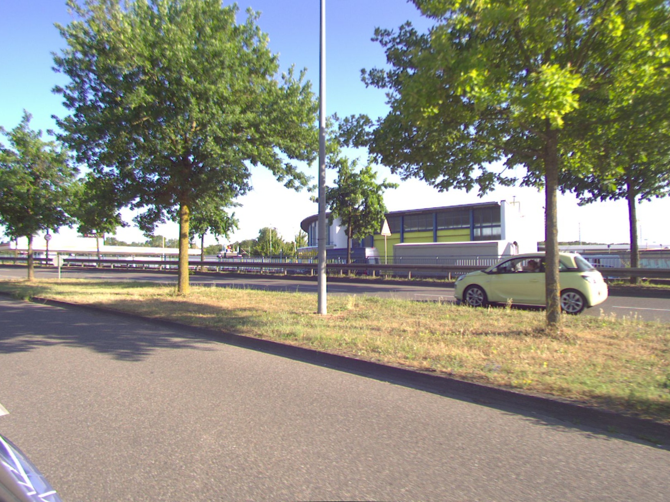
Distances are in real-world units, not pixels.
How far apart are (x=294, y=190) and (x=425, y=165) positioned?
5266mm

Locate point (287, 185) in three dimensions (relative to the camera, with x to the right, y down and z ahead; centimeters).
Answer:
(-137, -188, 1228)

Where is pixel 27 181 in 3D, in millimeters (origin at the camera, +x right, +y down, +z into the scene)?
(-13835, -3045, 19129)

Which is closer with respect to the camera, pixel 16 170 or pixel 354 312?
pixel 354 312

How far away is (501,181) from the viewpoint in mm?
7147

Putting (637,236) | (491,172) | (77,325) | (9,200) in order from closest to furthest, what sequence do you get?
1. (491,172)
2. (77,325)
3. (637,236)
4. (9,200)

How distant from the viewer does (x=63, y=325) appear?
30.3 ft

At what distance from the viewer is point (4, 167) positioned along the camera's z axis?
21.1 meters

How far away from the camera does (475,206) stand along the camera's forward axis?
3163 cm

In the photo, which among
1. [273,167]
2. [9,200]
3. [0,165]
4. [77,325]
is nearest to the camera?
[77,325]

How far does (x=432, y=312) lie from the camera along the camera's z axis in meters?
9.36

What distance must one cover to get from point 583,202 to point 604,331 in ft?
32.7

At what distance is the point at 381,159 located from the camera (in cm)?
713

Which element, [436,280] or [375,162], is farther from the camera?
[436,280]

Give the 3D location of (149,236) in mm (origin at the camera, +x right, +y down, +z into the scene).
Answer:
(-6728, -515, 15340)

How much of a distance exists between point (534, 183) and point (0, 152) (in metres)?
24.0

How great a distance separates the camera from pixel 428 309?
9812mm

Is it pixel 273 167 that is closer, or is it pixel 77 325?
pixel 77 325

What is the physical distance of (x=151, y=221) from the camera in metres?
15.0

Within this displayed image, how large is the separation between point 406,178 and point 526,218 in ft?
106

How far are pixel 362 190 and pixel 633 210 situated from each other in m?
11.7

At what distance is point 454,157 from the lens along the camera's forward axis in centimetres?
749

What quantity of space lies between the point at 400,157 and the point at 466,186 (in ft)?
4.02
